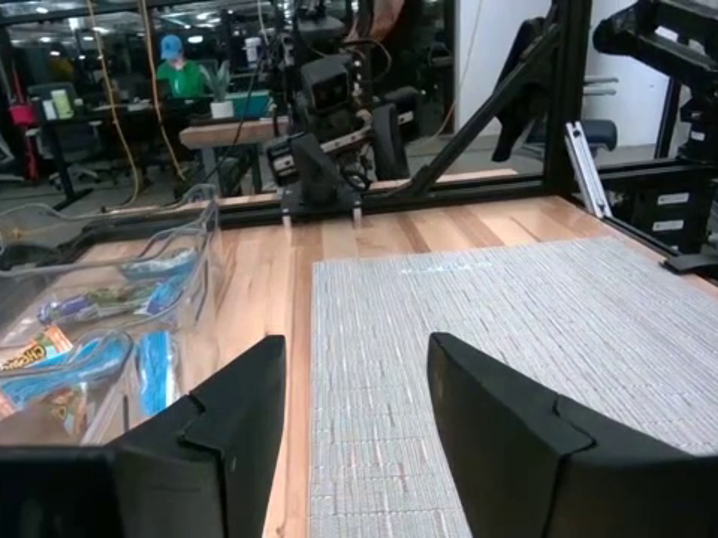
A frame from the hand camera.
Input: the spot at pixel (x=678, y=319) further than 40 inches from cam
Options: Yes | No
Output: No
Input: What distance separates the spot at pixel (x=299, y=227) from the camera?
Options: 28.2 inches | 13.6 inches
Output: 28.2 inches
Input: How far back from the lens is the spot at pixel (x=617, y=504)?
Options: 1.0 inches | 2.9 inches | 1.4 inches | 2.0 inches
Output: 2.0 inches
